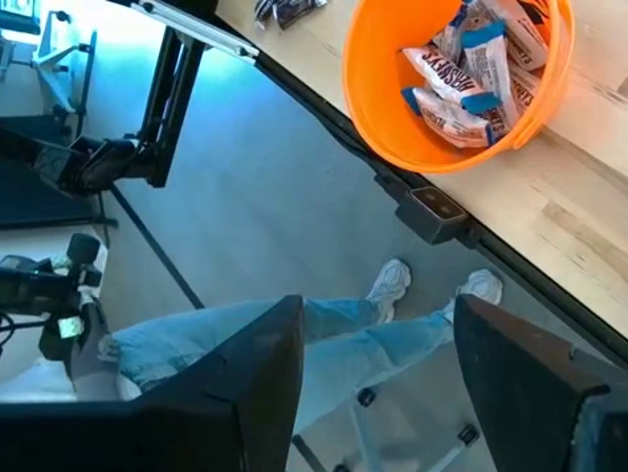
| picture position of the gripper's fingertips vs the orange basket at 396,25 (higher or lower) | Lower. |
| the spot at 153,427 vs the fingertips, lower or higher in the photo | Lower. |
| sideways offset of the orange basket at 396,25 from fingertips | Right by 2.8 centimeters. |
